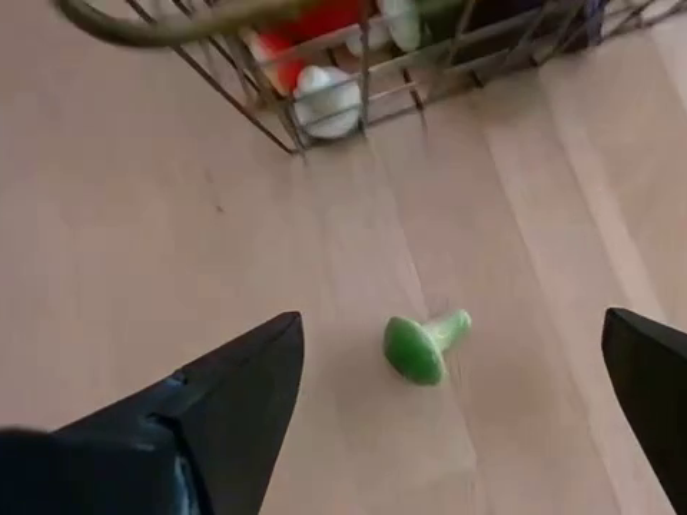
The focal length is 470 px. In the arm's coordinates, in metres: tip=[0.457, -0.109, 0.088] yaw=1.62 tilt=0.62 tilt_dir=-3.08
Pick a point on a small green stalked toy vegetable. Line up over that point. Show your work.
Small green stalked toy vegetable: pixel (422, 345)
Spot straight below the gripper: (432, 353)
Offset right in the image ≈ -0.004 m
Offset up in the image ≈ 0.002 m
Image right, in the arm's axes = (cos(yaw), sin(yaw)) = (cos(1.62), sin(1.62)) = (-0.049, 0.999)
Image up, in the arm's axes = (-sin(yaw), cos(yaw)) = (-0.999, -0.049)
Move = offset right * image right + offset up * image up = -0.004 * (-0.049, 0.999) + 0.002 * (-0.999, -0.049) = (-0.002, -0.004) m
Goal = tip + move = (0.457, -0.109) + (-0.002, -0.004) = (0.455, -0.113) m
Length of the move = sqrt((-0.002)^2 + (-0.004)^2) = 0.004 m
Lined up before moving (within 0.02 m)? 0.004 < 0.02, so yes
